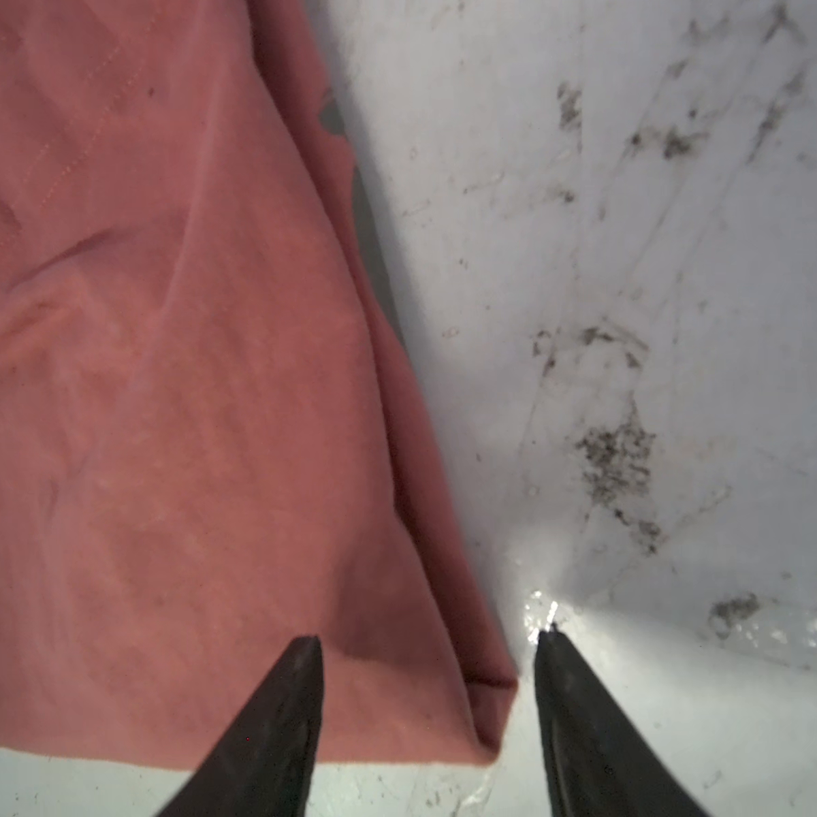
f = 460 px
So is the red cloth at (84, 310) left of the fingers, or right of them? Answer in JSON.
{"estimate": "left"}
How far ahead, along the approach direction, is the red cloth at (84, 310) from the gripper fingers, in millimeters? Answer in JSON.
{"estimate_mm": 67}
